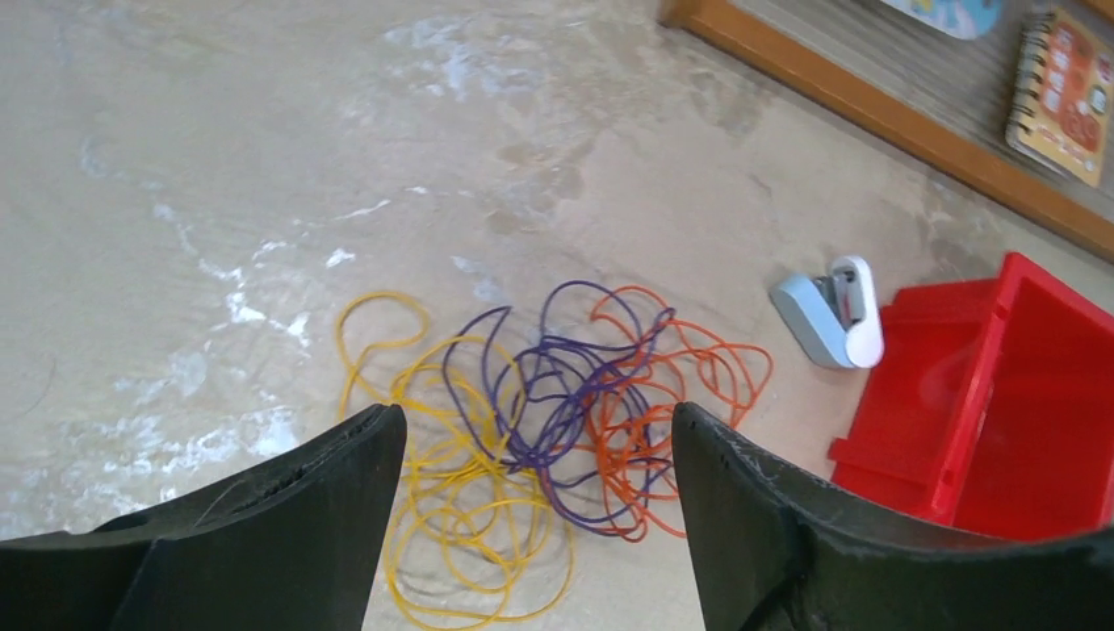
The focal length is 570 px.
The small white stapler located at (x=825, y=305) less wide than 30 mm? Format: JSON -> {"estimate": false}
How far back from the lens is the small notebook located at (x=1058, y=125) in millimetres? Format: JSON -> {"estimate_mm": 370}
